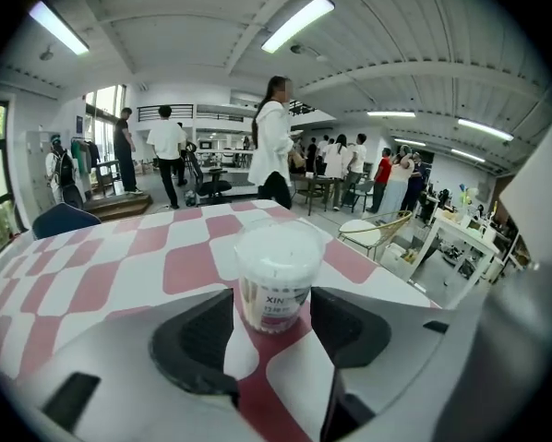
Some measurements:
I need the actual distance from point (290, 293) to the white lid at (278, 272), not the on-screen one. -> 0.02 metres
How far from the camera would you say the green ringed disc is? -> no green ringed disc in this image
Give me the range from the camera to point (160, 287). -> 0.12 metres
